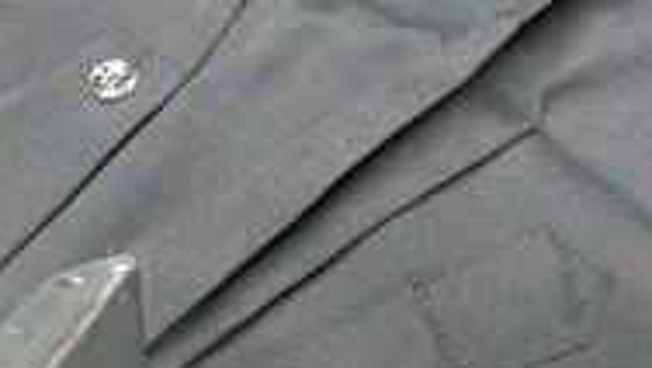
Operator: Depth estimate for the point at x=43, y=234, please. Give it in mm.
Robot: 154 mm
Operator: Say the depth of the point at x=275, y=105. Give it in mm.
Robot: 164 mm
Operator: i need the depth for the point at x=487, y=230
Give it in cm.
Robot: 13.9 cm
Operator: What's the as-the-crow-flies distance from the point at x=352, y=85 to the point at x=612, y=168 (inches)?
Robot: 2.2 in
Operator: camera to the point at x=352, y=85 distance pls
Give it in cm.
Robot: 16.4 cm
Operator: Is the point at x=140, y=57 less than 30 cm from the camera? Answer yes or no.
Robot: yes
